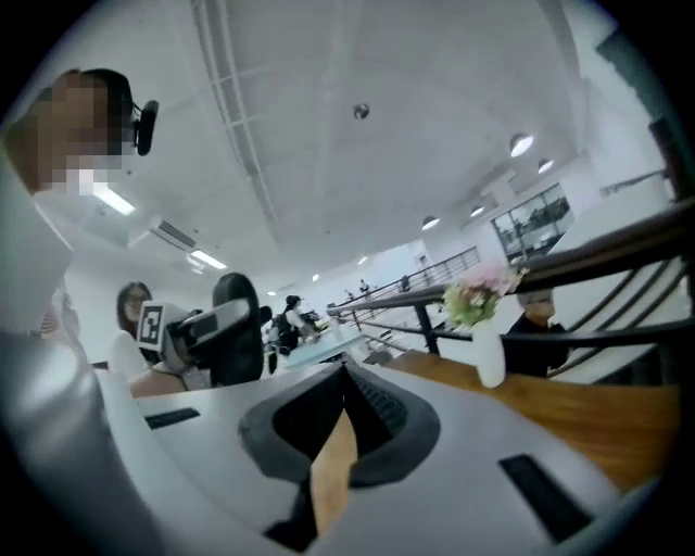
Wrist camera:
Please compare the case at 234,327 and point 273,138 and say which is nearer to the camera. case at 234,327
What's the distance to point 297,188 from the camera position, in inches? 115.8
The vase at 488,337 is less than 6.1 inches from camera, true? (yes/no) no
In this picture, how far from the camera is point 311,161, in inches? 96.6
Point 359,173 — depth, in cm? 312.5
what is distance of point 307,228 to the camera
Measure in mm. 4394
